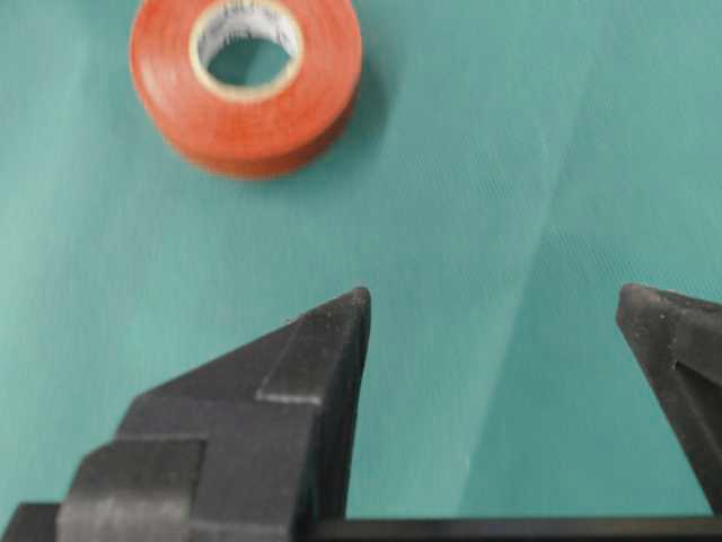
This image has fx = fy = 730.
**How far off is pixel (419,374) from whoever took this picture?**
about 226 mm

**How far off is pixel (126,499) from whoever took this picture?**
about 73 mm

**How far off is pixel (433,168) from whoever took this picture?**
about 243 mm

**How far off is pixel (228,279) from whoever took this picture?**
about 232 mm

